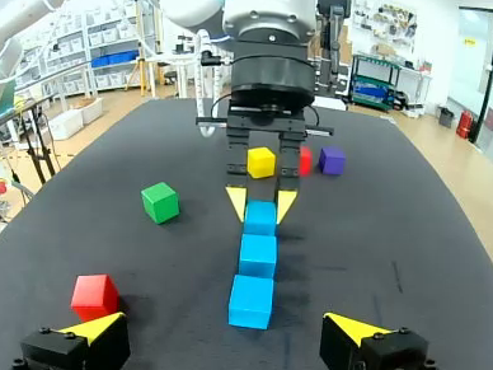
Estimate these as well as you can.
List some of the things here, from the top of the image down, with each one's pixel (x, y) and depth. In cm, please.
1. white box: [92, 112], 283.3 cm
2. white box: [64, 126], 242.7 cm
3. red cube: [305, 153], 36.1 cm
4. purple cube: [332, 159], 35.9 cm
5. yellow cube: [262, 160], 35.1 cm
6. green cube: [160, 201], 27.8 cm
7. blue cube: [261, 218], 25.3 cm
8. blue cube: [258, 253], 22.2 cm
9. red cube: [94, 296], 18.0 cm
10. blue cube: [250, 303], 18.5 cm

